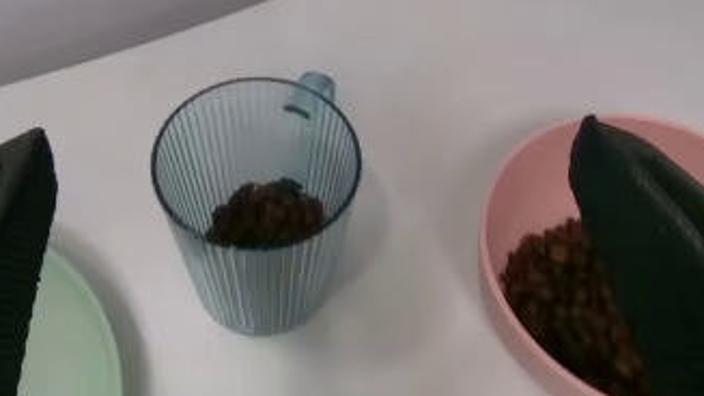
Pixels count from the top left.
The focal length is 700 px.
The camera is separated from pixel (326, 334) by 35.5cm.
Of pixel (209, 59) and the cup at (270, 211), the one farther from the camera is pixel (209, 59).
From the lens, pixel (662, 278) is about 10.0cm away.
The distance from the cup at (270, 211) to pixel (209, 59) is 15.8cm.
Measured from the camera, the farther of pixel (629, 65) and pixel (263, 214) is pixel (629, 65).
